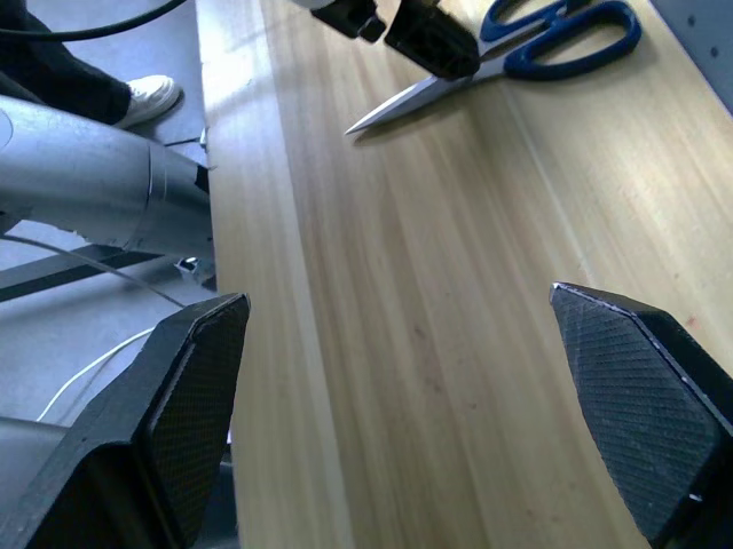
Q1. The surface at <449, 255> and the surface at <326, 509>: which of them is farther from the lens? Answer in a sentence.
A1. Between the surface at <326, 509> and the surface at <449, 255>, the one that lies farther from the camera is the surface at <449, 255>.

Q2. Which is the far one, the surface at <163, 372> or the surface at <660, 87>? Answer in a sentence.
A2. In this photo, of the surface at <163, 372> and the surface at <660, 87>, the more distant one is the surface at <660, 87>.

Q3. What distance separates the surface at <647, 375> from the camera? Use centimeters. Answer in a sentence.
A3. The camera is separated from the surface at <647, 375> by 7.0 centimetres.

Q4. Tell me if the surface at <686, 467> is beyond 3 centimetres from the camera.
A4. yes

